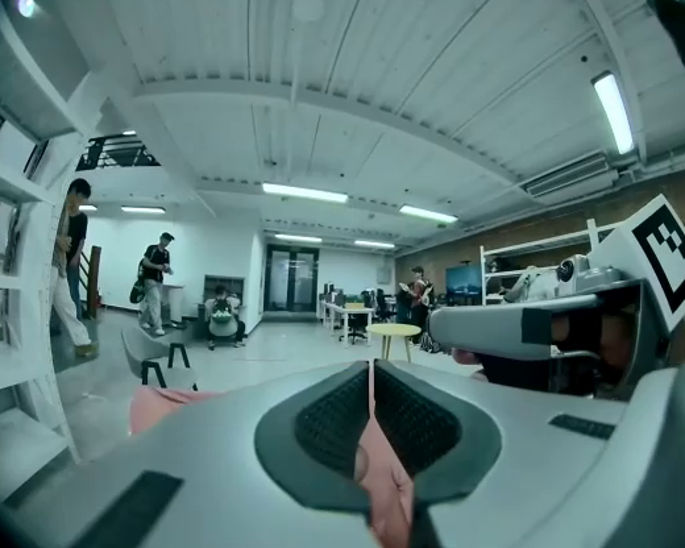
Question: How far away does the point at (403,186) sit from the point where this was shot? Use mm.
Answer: The camera is 3166mm from the point at (403,186).

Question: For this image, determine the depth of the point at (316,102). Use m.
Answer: The point at (316,102) sits about 1.480m away.

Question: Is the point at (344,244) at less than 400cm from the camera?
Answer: no

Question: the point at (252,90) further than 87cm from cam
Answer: yes

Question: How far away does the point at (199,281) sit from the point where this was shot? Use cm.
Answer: Close to 396.0cm.

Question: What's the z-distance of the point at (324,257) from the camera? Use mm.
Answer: 5117mm from the camera.

